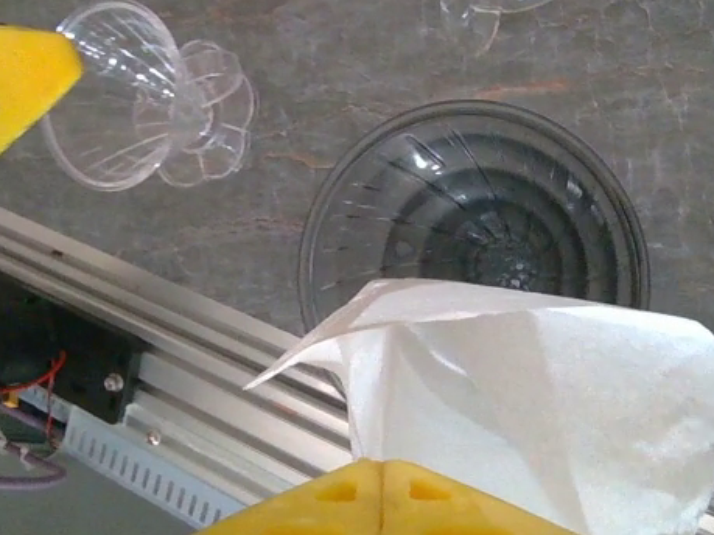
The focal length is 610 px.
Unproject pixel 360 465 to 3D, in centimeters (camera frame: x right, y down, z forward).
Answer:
(0.1, 2.8, 8.7)

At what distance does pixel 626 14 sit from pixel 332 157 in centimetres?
18.3

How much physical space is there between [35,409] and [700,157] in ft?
1.684

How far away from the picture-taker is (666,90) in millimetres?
301

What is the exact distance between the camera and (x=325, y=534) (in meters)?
0.071

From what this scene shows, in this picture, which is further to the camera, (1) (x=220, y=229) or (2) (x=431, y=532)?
(1) (x=220, y=229)

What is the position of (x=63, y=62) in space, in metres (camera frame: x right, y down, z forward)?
(-0.109, -0.076, 0.229)

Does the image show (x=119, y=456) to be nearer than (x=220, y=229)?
No

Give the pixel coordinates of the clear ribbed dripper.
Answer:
[112, 97]

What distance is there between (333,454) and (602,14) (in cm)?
30.3

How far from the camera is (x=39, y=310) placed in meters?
0.467

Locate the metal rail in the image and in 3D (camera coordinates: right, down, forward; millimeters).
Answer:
(192, 361), at (-116, 67, 437)

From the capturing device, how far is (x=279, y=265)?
0.402 m

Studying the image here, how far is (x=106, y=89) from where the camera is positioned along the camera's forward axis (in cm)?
38.8

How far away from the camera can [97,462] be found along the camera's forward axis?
483 mm

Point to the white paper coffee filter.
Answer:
(551, 409)

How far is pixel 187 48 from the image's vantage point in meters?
0.410

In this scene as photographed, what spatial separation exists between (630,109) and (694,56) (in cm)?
3.8

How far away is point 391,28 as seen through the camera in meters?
0.359

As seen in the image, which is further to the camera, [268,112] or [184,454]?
[184,454]
